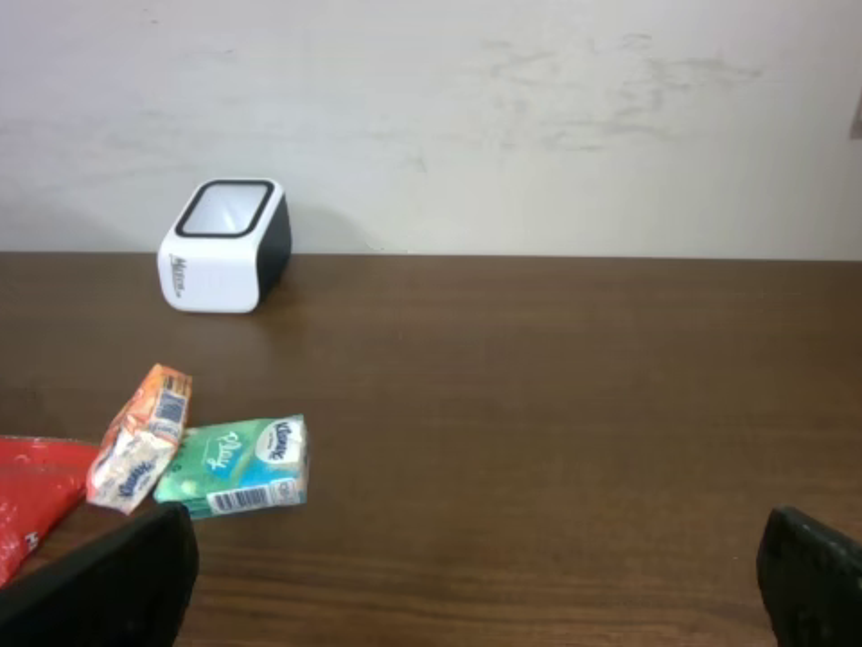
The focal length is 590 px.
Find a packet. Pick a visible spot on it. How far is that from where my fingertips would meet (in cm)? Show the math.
Where the fingertips would meet: at (473, 535), depth ≈ 9.5 cm
Packet: at (237, 473), depth ≈ 31.1 cm
Ahead = object depth − fingertip depth = 31.1 − 9.5 = 21.6 cm
Right of the fingertips ≈ -12.6 cm
Down from the fingertips ≈ 4.7 cm
Straight-line distance = √(ahead² + right² + down²) = √(21.6² + (-12.6)² + 4.7²) = 25.4 cm
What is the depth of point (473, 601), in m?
0.271
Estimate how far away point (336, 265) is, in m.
0.611
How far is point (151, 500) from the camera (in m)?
0.320
